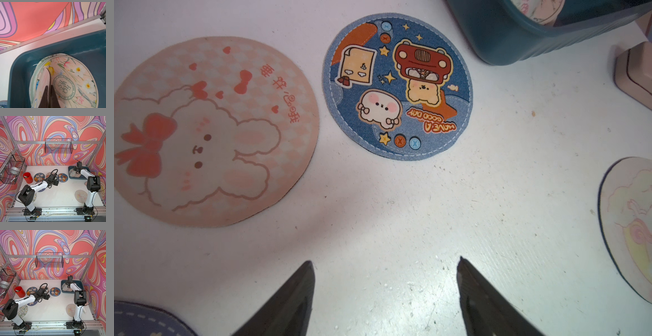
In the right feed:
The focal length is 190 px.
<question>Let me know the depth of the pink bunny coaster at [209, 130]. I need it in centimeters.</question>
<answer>roughly 17.8 centimeters</answer>
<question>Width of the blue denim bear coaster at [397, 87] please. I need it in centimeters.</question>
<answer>roughly 18.2 centimeters</answer>
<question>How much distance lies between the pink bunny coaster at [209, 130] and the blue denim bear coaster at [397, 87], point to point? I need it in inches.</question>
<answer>roughly 7.7 inches</answer>
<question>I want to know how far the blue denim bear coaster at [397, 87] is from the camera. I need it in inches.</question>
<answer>roughly 8.7 inches</answer>
